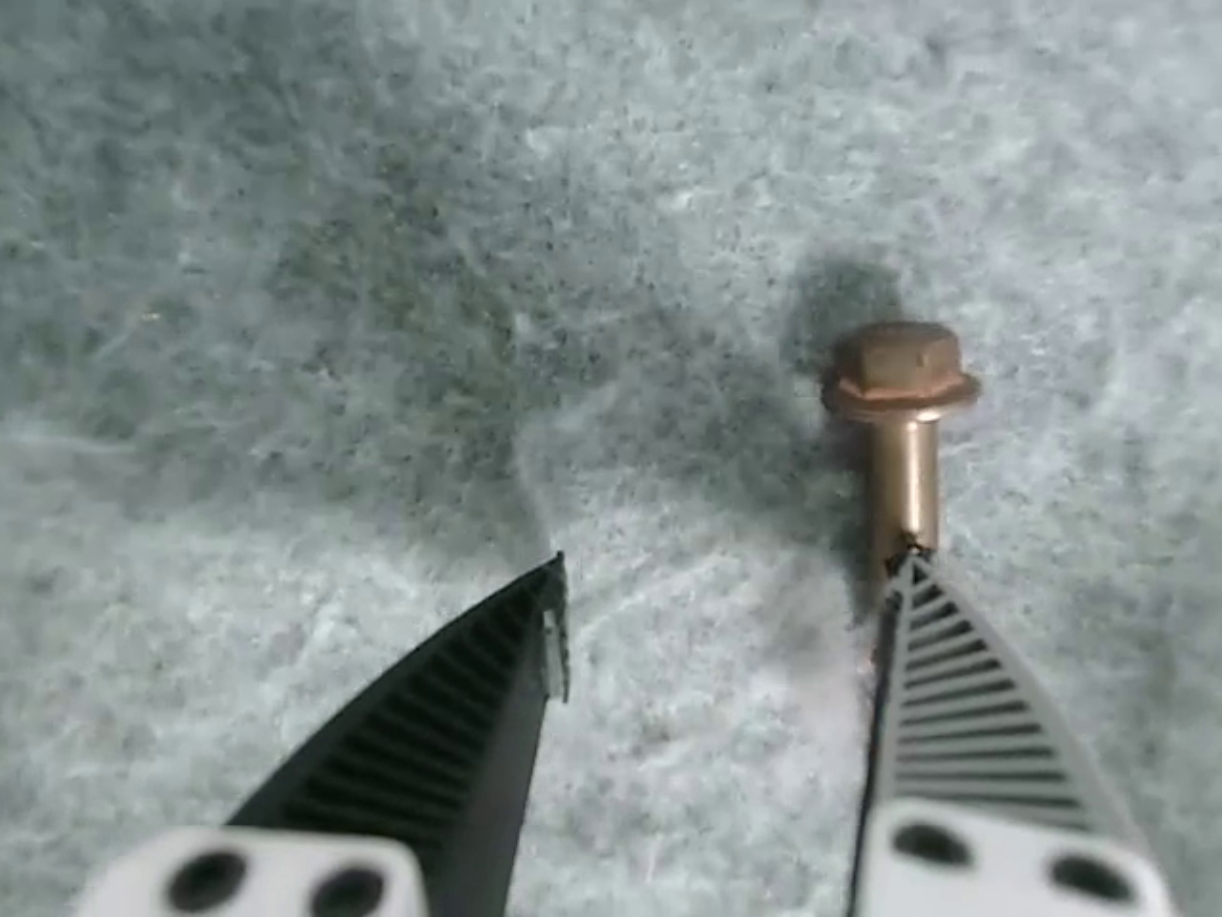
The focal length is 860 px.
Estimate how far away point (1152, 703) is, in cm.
14.2
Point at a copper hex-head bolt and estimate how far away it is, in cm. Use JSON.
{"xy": [898, 377], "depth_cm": 11.5}
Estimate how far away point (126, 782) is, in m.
0.132
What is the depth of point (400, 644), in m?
0.130
